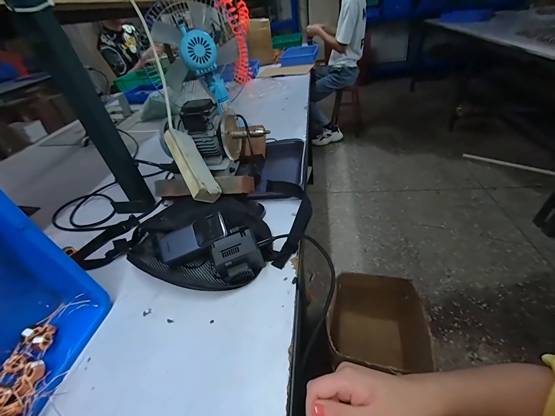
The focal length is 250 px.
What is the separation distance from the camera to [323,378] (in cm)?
26.8

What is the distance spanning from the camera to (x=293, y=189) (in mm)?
548

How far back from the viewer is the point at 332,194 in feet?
5.600

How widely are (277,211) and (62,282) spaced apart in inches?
15.84

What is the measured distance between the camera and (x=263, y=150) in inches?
30.18

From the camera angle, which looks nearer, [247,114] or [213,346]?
[213,346]

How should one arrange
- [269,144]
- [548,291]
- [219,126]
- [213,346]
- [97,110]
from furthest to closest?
[548,291], [269,144], [219,126], [97,110], [213,346]

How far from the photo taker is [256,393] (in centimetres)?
32.3

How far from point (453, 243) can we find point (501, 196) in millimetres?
485

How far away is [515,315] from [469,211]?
1.995ft

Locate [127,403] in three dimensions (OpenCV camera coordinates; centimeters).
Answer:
(-19.5, 25.4, 32.9)

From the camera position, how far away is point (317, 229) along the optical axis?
1.455 m

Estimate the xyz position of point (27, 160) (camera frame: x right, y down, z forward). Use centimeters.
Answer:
(-97.8, -18.5, 99.0)

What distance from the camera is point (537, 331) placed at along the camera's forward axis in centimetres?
94.7

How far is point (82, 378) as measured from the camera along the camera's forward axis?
356 mm

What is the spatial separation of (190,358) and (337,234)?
3.752 feet

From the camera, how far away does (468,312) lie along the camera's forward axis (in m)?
1.037

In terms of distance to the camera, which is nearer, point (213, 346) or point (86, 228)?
point (213, 346)

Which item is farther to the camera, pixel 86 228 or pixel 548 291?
pixel 548 291

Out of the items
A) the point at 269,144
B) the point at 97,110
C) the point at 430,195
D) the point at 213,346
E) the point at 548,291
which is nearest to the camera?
the point at 213,346

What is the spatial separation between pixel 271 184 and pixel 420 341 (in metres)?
0.832

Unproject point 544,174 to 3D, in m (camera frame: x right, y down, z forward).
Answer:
(1.665, -0.211, 1.580)

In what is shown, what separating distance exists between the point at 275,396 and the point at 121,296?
1.063ft
